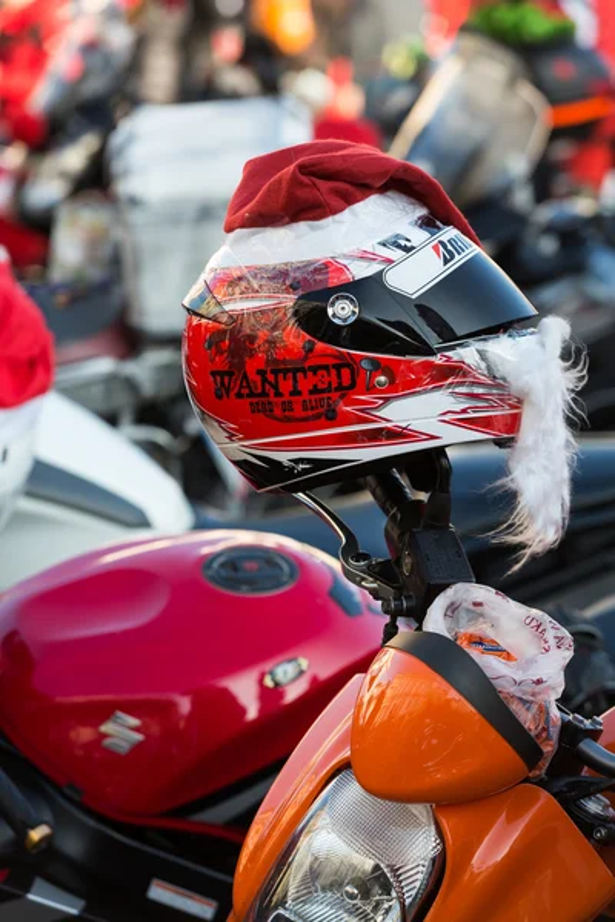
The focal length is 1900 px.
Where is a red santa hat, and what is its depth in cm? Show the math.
Position in the image: (326, 194)
Edges: (231, 200), (440, 188)
Span in the image = sqrt((440 - 231)^2 + (200 - 188)^2) = 209 px
Real span: about 17.6 cm
Depth = focal length * real span / span in the image = 1900 * 17.6 / 209 = 160.0 cm
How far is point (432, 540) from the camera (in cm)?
160.8
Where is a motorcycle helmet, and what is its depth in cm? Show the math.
Position in the image: (368, 332)
Edges: (223, 243), (568, 458)
Span in the image = sqrt((568 - 223)^2 + (458 - 243)^2) = 407 px
Real span: about 33.6 cm
Depth = focal length * real span / span in the image = 1900 * 33.6 / 407 = 156.9 cm
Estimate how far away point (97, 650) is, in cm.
188.3
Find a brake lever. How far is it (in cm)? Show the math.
Position in the image: (355, 555)
Edges: (305, 494), (392, 598)
Span in the image = sqrt((392 - 305)^2 + (598 - 494)^2) = 136 px
Real span: about 11.8 cm
Depth = focal length * real span / span in the image = 1900 * 11.8 / 136 = 164.9 cm
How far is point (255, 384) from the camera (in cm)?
158.5
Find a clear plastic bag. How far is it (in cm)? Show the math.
Position in the image: (511, 653)
Edges: (457, 584), (558, 736)
Span in the image = sqrt((558 - 457)^2 + (736 - 584)^2) = 182 px
Real span: about 14.6 cm
Depth = focal length * real span / span in the image = 1900 * 14.6 / 182 = 152.4 cm
